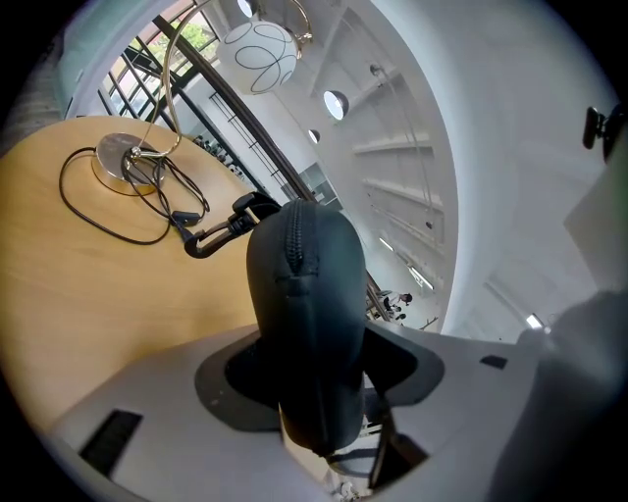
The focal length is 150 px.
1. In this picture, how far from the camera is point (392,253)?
5499 mm
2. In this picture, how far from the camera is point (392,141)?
3015 mm
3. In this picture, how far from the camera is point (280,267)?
63 mm
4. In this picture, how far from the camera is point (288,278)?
61 mm
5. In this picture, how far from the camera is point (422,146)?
2249 mm
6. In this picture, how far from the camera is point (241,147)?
4098 mm
